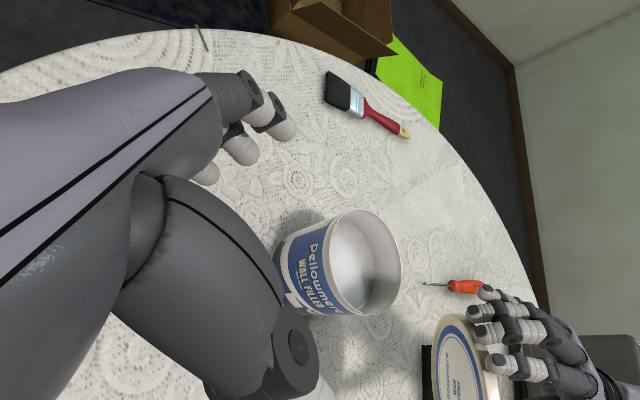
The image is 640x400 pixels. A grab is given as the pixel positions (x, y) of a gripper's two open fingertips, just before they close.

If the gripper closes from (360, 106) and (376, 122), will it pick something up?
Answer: No

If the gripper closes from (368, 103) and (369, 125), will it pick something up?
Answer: Yes

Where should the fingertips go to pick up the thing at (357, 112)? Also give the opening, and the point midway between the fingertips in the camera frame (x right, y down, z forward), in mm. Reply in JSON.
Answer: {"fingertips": [[353, 81], [360, 131]], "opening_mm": 86, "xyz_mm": [58, -147, 660]}

